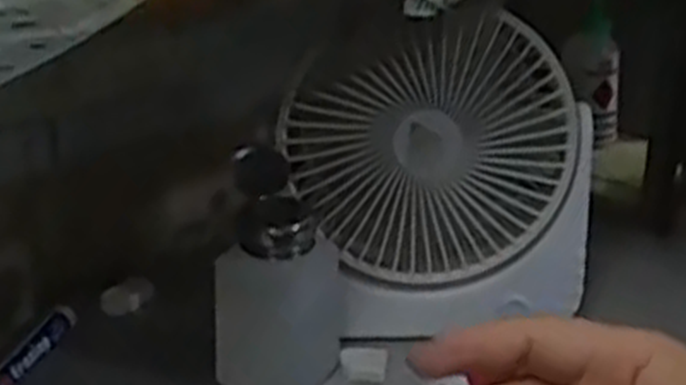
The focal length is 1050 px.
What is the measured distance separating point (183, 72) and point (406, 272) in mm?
270

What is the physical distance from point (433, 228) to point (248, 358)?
0.431 feet

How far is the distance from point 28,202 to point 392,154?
247mm

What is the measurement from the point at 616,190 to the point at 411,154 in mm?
365

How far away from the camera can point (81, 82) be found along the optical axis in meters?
0.318

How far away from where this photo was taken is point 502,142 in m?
0.600

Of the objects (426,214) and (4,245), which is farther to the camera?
(4,245)

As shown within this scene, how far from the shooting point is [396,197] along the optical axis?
0.608 metres

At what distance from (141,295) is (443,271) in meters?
0.191

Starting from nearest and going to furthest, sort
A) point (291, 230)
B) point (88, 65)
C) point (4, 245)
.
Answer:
point (88, 65) < point (291, 230) < point (4, 245)

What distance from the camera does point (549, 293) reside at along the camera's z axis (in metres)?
0.624

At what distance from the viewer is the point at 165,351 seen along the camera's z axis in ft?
2.036

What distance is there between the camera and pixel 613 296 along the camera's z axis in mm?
824

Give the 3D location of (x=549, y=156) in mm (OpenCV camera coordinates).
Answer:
(119, -21, 600)

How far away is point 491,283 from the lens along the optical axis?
0.614 m

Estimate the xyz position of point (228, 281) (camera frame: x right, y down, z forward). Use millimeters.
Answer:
(-60, 46, 552)

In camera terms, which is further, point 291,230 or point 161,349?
point 161,349

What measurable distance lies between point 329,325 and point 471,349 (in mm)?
243

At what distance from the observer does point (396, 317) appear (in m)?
0.615

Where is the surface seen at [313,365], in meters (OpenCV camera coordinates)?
(-0.016, 0.095, 0.581)

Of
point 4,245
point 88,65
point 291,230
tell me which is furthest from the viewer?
point 4,245

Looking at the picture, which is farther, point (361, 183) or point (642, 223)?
point (642, 223)

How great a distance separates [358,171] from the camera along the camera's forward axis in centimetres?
60.7
